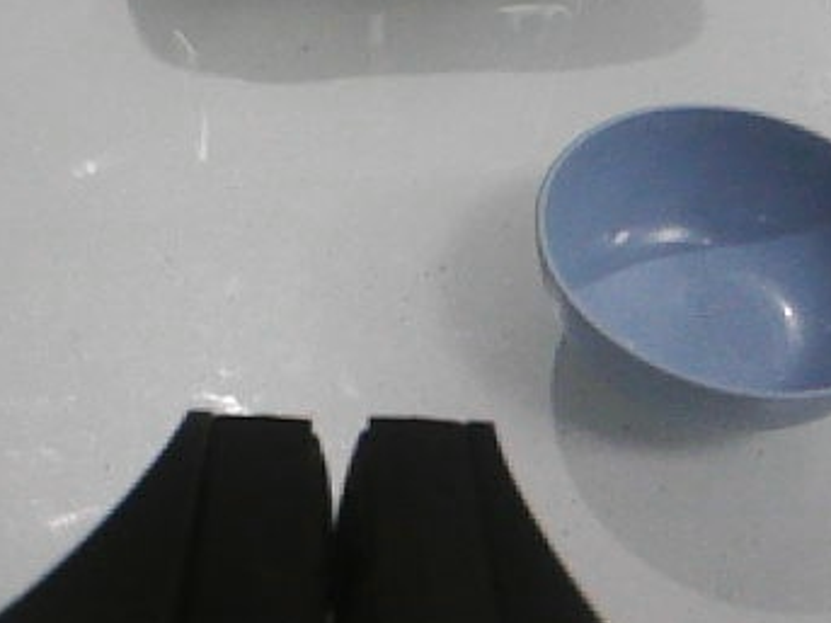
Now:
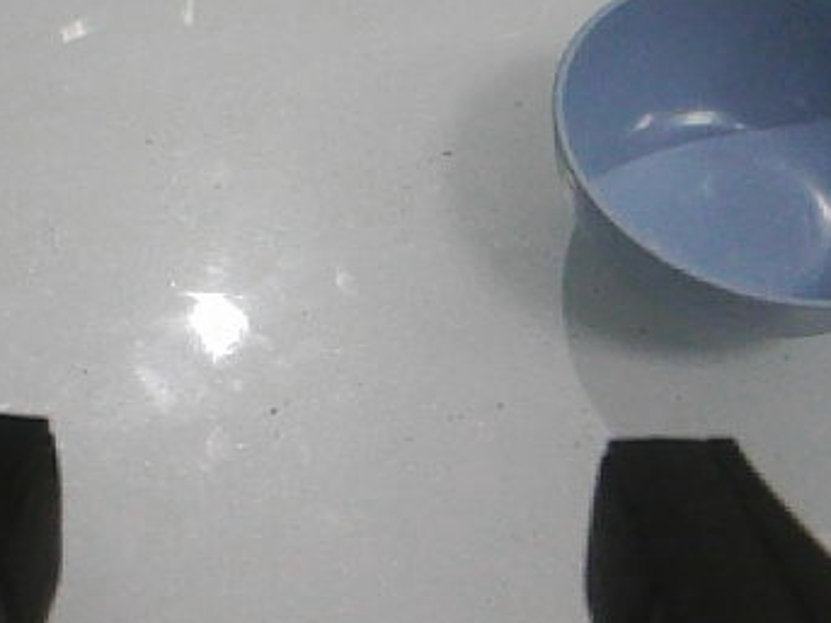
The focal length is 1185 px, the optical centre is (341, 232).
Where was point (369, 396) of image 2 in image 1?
hidden
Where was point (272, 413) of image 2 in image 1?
hidden
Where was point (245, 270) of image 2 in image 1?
[257, 374]
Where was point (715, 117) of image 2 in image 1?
[687, 234]
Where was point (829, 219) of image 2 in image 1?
[793, 323]
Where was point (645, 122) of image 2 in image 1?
[622, 238]
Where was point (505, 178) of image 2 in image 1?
[495, 291]
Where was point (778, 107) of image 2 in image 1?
[745, 225]
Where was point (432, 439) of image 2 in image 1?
hidden
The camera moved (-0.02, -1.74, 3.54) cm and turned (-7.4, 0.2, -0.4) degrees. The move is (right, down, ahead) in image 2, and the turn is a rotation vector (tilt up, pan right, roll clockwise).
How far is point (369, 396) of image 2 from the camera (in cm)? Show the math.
Match in image 1: hidden, so can't triangulate
Depth by eye ≈ 38.0 cm
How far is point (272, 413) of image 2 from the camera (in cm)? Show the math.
Match in image 1: hidden, so can't triangulate
Depth by eye ≈ 37.7 cm
